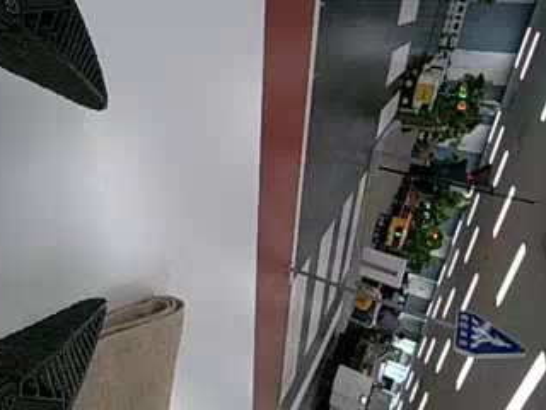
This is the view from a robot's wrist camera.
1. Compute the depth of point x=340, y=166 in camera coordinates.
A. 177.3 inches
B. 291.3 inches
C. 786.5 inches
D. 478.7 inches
A.
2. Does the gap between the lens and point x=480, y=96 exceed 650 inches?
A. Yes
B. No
B.
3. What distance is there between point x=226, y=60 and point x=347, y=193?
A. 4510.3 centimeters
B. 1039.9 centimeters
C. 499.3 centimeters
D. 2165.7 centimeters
C.
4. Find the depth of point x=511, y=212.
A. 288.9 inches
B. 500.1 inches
A.
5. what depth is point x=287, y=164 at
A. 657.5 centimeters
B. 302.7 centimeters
B.
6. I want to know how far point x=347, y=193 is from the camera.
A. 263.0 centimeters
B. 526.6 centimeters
B.
